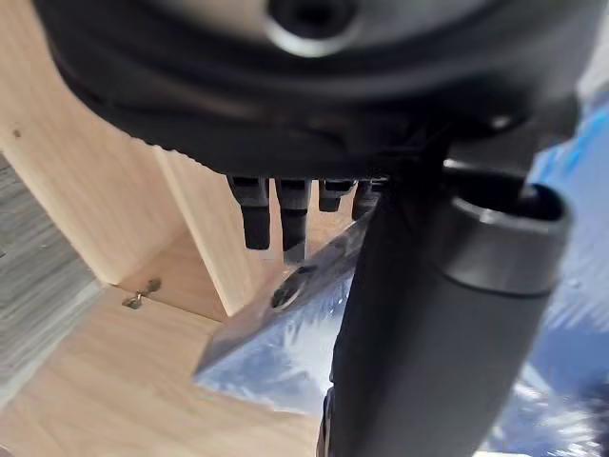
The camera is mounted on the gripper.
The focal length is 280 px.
In camera coordinates, pixel (236, 351) has a depth of 17.8 cm.
Looking through the camera, pixel (571, 310) is about 17.5 cm away.
The picture puts pixel (590, 201) at a depth of 15.1 cm.
Relative to the camera, pixel (428, 340) sits at a depth of 5.5 cm.
Between pixel (315, 164) and pixel (595, 241), the object deeper in the scene is pixel (595, 241).
